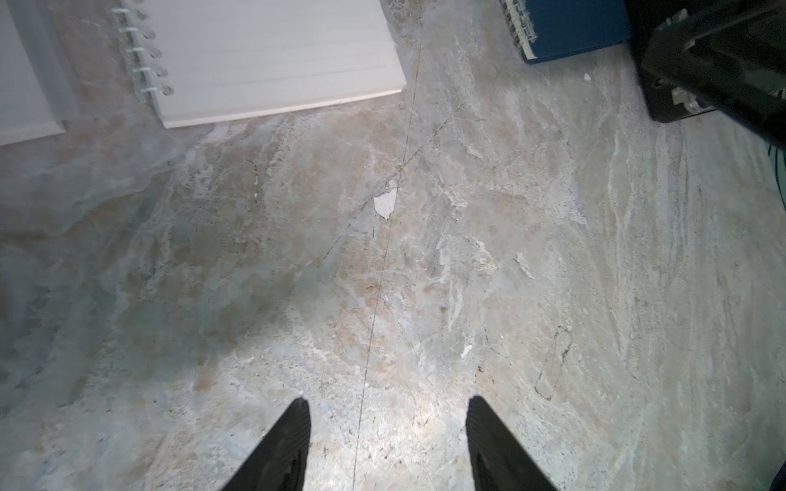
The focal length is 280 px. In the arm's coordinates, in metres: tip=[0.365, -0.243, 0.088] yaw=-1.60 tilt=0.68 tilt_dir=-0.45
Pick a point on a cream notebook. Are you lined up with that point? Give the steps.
Cream notebook: pixel (225, 60)
Where the gripper would land if lowered straight down: (348, 355)
Error right in the image ~ -0.077 m
Error up in the image ~ 0.163 m
Image right, in the arm's axes = (cos(yaw), sin(yaw)) = (cos(-1.60), sin(-1.60)) = (-0.029, -1.000)
Image up, in the arm's axes = (-sin(yaw), cos(yaw)) = (1.000, -0.029)
Move = error right * image right + error up * image up = -0.077 * (-0.029, -1.000) + 0.163 * (1.000, -0.029) = (0.165, 0.072) m
Goal = tip + move = (0.365, -0.243) + (0.165, 0.072) = (0.530, -0.171) m
Length of the move = sqrt(0.165**2 + 0.072**2) = 0.180 m
Lined up (within 0.02 m)? 0.180 >= 0.02, so no
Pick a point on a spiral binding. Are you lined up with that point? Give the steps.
Spiral binding: pixel (137, 50)
Where the gripper would land if lowered straight down: (348, 355)
Error right in the image ~ -0.120 m
Error up in the image ~ 0.159 m
Image right, in the arm's axes = (cos(yaw), sin(yaw)) = (cos(-1.60), sin(-1.60)) = (-0.029, -1.000)
Image up, in the arm's axes = (-sin(yaw), cos(yaw)) = (1.000, -0.029)
Move = error right * image right + error up * image up = -0.120 * (-0.029, -1.000) + 0.159 * (1.000, -0.029) = (0.162, 0.115) m
Goal = tip + move = (0.365, -0.243) + (0.162, 0.115) = (0.527, -0.128) m
Length of the move = sqrt(0.162**2 + 0.115**2) = 0.199 m
Lined up (within 0.02 m)? 0.199 >= 0.02, so no
